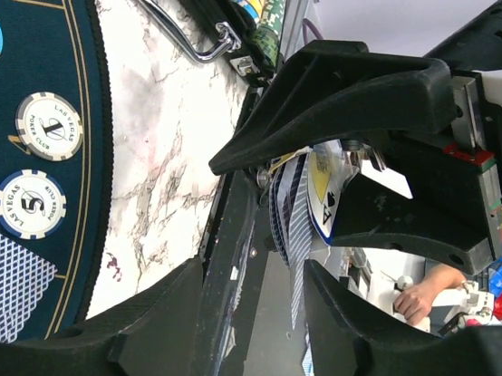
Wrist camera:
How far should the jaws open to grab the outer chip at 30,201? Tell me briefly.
To fit around the outer chip at 30,201, the fingers should spread 38 mm.

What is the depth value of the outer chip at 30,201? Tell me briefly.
The outer chip at 30,201 appears at a camera distance of 203 mm.

